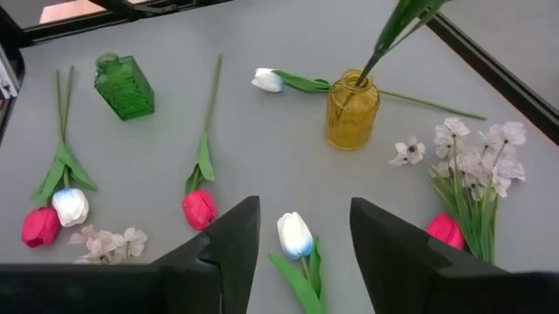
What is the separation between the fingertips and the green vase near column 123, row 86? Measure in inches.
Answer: 14.6
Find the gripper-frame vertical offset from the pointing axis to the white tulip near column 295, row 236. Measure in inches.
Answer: 4.7 down
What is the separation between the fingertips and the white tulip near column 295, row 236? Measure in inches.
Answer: 7.3
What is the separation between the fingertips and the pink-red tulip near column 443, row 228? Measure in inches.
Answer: 9.6
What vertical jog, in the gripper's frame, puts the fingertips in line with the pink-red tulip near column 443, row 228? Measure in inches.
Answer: 4.4 down
